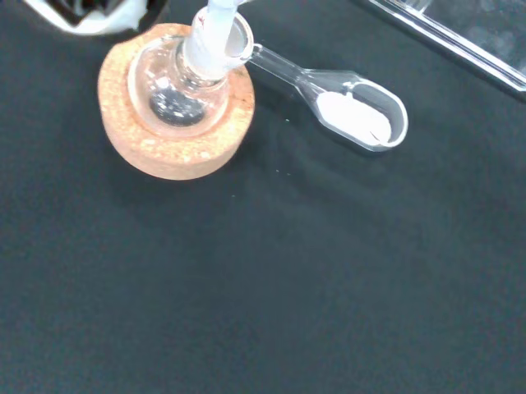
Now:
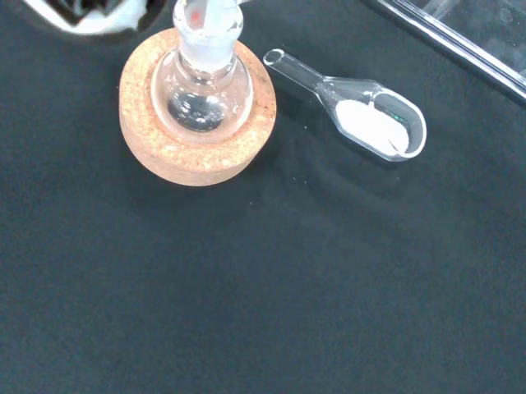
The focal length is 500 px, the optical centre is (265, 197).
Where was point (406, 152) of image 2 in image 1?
[388, 141]
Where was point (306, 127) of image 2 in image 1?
[287, 120]
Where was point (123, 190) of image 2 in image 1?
[106, 186]
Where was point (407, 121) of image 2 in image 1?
[387, 111]
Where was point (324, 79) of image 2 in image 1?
[303, 71]
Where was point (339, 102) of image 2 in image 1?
[320, 94]
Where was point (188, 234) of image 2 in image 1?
[172, 227]
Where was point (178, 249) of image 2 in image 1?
[162, 242]
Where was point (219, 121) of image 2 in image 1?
[198, 115]
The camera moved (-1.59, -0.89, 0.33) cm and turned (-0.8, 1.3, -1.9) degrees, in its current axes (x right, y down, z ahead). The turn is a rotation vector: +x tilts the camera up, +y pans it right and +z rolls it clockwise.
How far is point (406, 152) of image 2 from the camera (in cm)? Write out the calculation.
Match in image 1: (388, 141)
Lens distortion: small
With the camera's turn undone = (388, 141) rotated by (0.8, -1.3, 1.9) degrees = (378, 138)
Disparity in x = 378 − 406 = -28 px
Pixels from centre = 378 − 265 = 113 px
Depth = (focal length × move right − pixels from centre × move ahead) ÷ disparity = (500 × (-1.59) − 113 × 0.33) ÷ (-28) = (-795 − 37.29) ÷ (-28) = -832.29 ÷ (-28) = 29.7 cm
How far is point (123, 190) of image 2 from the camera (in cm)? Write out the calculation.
Match in image 1: (106, 186)
Lens distortion: small
With the camera's turn undone = (106, 186) rotated by (0.8, -1.3, 1.9) degrees = (94, 173)
Disparity in x = 94 − 123 = -29 px
Pixels from centre = 94 − 265 = -171 px
Depth = (focal length × move right − pixels from centre × move ahead) ÷ disparity = (500 × (-1.59) − (-171) × 0.33) ÷ (-29) = (-795 − (-56.43)) ÷ (-29) = -738.57 ÷ (-29) = 25.5 cm
